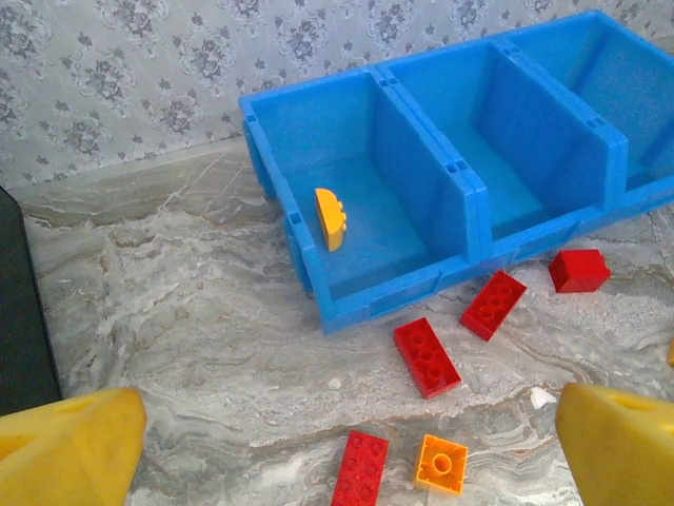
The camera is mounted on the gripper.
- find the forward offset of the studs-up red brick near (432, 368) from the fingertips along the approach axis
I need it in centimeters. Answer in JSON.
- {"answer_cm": 20.9}
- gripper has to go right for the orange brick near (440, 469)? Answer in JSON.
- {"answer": true}
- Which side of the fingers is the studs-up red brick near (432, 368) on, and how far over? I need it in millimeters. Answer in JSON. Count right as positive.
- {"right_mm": 74}
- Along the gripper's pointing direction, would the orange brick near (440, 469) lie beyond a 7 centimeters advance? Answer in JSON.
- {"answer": true}
